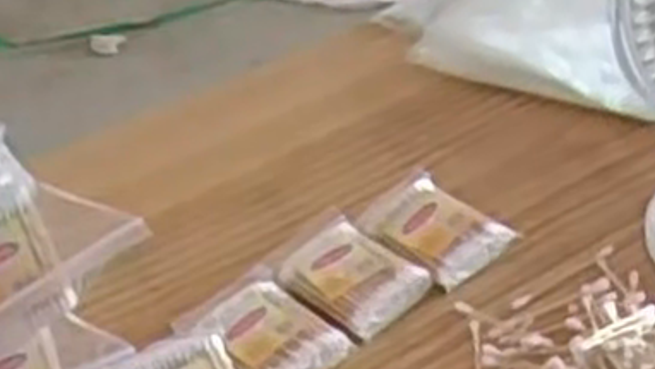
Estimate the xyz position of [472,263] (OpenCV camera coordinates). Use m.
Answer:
(0.084, 0.046, 0.759)

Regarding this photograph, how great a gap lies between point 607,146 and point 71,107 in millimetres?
1156

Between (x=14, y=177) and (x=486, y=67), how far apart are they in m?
0.379

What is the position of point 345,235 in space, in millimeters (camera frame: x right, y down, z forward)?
(11, 31, 785)

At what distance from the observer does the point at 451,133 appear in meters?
0.874

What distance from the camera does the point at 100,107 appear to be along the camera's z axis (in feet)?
6.060

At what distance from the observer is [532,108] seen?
88.1 cm

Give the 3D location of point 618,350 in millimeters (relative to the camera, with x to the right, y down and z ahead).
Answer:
(138, 79, 616)

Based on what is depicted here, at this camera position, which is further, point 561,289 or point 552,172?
point 552,172

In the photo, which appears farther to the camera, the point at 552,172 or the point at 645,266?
the point at 552,172

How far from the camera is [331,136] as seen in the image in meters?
0.888

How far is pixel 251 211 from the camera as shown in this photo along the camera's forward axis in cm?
84.4

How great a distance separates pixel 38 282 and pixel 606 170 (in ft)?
1.156

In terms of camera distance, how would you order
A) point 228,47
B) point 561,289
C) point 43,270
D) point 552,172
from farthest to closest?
point 228,47 > point 552,172 > point 561,289 > point 43,270

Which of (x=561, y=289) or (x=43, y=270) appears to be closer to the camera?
(x=43, y=270)

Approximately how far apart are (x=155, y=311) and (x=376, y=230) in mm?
139

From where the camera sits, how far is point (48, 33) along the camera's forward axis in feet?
6.870

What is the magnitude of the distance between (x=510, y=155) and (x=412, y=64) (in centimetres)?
13.2

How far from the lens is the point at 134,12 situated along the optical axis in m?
2.121

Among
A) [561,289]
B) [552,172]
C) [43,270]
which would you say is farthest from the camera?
[552,172]

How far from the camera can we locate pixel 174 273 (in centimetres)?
81.4

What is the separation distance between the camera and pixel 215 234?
83.5 cm
